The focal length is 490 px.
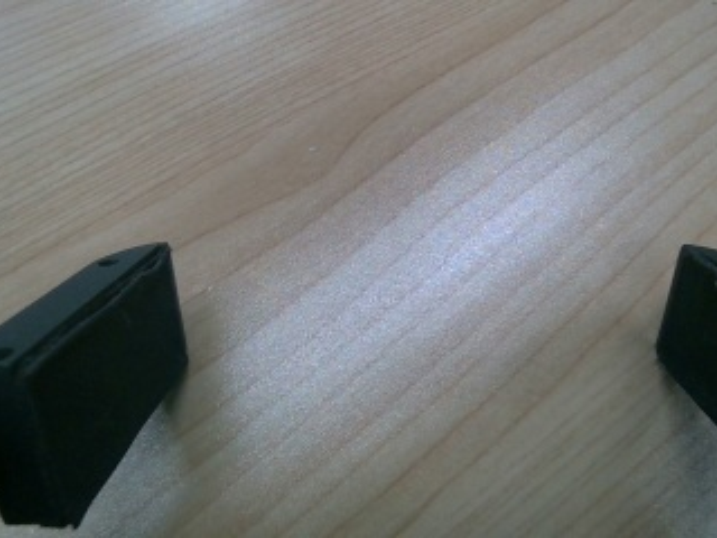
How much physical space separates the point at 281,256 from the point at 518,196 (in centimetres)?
5.5

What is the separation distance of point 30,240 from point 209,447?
0.062 meters

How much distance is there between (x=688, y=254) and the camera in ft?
0.248

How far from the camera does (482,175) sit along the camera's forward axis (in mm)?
111

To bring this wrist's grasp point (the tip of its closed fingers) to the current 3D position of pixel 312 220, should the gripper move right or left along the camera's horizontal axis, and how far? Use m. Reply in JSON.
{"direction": "left", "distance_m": 0.027}

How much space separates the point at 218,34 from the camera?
132mm

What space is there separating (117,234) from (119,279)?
4.3 cm

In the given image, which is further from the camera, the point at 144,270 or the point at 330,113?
the point at 330,113

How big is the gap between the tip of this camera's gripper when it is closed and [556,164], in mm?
40

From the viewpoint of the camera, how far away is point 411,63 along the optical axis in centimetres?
12.6

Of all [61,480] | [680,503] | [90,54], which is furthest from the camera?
[90,54]

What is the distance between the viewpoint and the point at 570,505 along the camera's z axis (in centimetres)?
8.4

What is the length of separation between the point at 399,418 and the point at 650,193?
77mm

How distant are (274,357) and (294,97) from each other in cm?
6.5

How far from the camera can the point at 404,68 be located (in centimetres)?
12.5

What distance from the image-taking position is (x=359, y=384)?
0.095 meters

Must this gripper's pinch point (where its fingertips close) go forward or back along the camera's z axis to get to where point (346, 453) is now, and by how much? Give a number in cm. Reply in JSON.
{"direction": "back", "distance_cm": 2.1}

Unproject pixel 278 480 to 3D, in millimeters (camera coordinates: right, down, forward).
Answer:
(-14, 38, 89)

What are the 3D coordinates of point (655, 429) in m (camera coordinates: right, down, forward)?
(0.056, 0.030, 0.088)

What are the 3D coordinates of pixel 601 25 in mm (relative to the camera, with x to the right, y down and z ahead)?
(67, -67, 129)

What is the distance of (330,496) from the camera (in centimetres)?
8.7

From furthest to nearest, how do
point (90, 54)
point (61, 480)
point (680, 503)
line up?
point (90, 54) > point (680, 503) > point (61, 480)

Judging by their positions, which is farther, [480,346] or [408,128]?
[408,128]

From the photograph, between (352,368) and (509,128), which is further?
(509,128)

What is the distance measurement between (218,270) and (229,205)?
0.016 meters

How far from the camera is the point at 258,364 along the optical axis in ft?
0.319

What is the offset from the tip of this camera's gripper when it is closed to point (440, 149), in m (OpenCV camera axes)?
(0.002, -0.031, 0.004)
